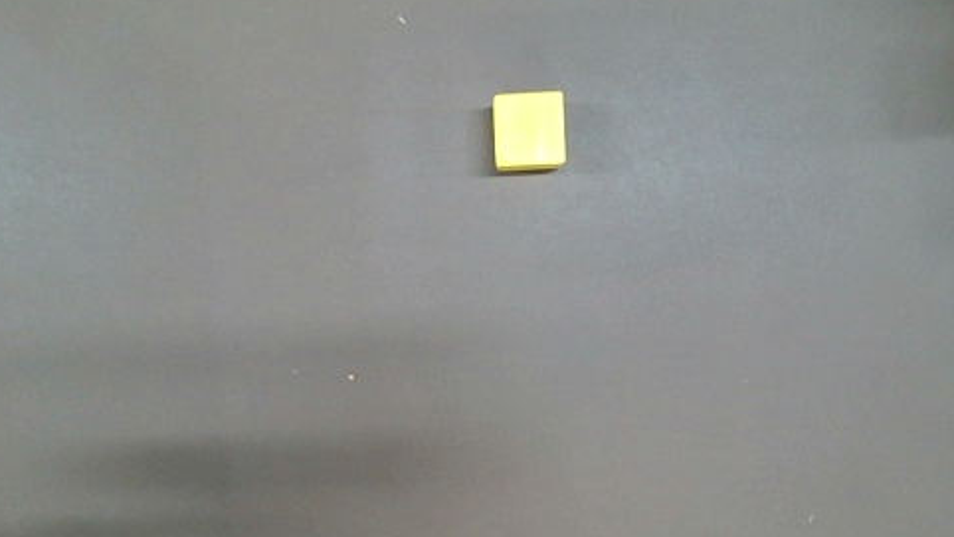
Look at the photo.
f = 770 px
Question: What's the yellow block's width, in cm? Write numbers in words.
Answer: Five centimetres.

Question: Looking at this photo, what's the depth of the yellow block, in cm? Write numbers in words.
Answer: Fifty-four centimetres.

